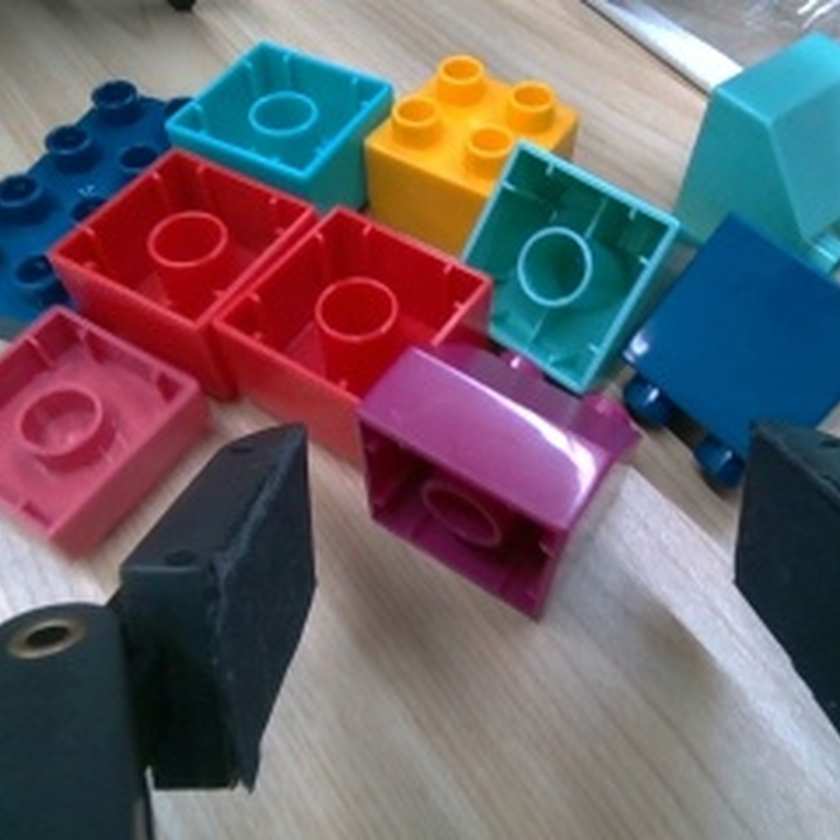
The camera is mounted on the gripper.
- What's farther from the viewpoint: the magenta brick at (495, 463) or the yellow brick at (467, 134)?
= yellow brick
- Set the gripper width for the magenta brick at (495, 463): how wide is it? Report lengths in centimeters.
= 3
